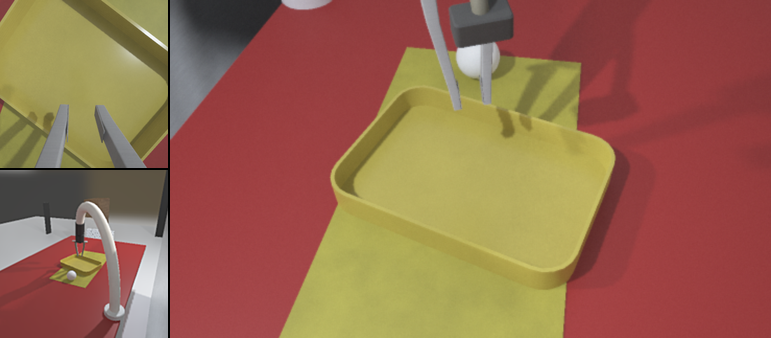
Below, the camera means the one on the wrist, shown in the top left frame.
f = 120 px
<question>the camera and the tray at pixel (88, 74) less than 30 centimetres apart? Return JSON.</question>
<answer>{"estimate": true}</answer>
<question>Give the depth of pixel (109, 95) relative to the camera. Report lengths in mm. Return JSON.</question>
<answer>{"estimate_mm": 190}</answer>
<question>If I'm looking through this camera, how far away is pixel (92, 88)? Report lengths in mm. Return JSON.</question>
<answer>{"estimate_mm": 188}</answer>
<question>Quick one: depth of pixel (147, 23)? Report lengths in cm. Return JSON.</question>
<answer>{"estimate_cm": 18.9}</answer>
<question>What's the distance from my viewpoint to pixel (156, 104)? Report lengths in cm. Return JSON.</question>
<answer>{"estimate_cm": 19.6}</answer>
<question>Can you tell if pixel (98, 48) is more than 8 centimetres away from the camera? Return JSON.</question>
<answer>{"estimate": true}</answer>
